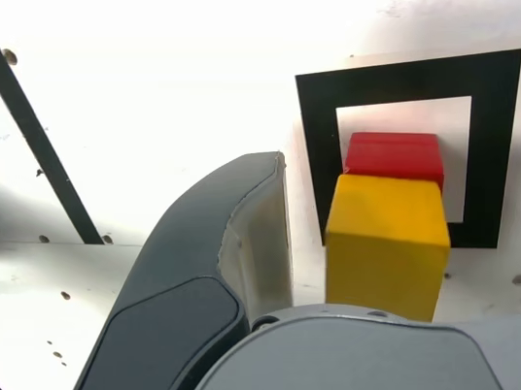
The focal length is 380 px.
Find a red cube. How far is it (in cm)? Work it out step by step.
Pixel: (376, 153)
Edge pixels: (349, 146), (442, 163)
Size in the image = sqrt((442 - 349)^2 + (163 - 146)^2) = 95 px
Actual size: about 4.1 cm
Distance = focal length * actual size / size in the image = 380 * 4.1 / 95 = 16.4 cm
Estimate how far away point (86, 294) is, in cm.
33.1
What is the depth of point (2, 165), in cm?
27.0
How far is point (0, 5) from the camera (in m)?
0.204
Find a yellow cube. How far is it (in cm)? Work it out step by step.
Pixel: (387, 236)
Edge pixels: (326, 233), (448, 255)
Size in the image = sqrt((448 - 326)^2 + (255 - 233)^2) = 124 px
Actual size: about 4.0 cm
Distance = focal length * actual size / size in the image = 380 * 4.0 / 124 = 12.3 cm
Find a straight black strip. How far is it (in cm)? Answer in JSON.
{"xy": [7, 85], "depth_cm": 23.2}
